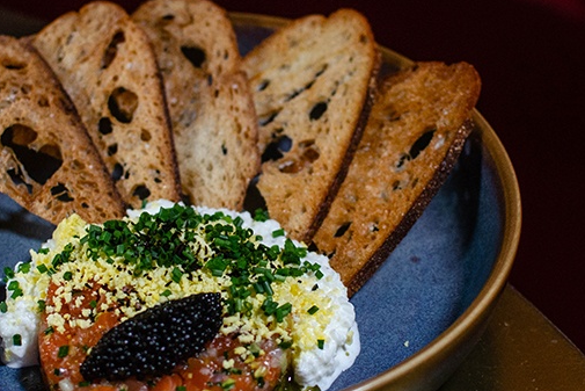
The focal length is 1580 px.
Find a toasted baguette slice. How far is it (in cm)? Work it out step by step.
Position in the image: (311, 111)
Edge pixels: (290, 234), (331, 14)
Span in the image = √((331 − 290)² + (234 − 14)²) = 224 px
Real span ≈ 9.1 cm
Distance from the camera = focal length × real span / span in the image = 1580 × 9.1 / 224 = 64.2 cm
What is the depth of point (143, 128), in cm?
62.9
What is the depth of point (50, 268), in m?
0.534
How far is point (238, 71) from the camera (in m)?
0.644
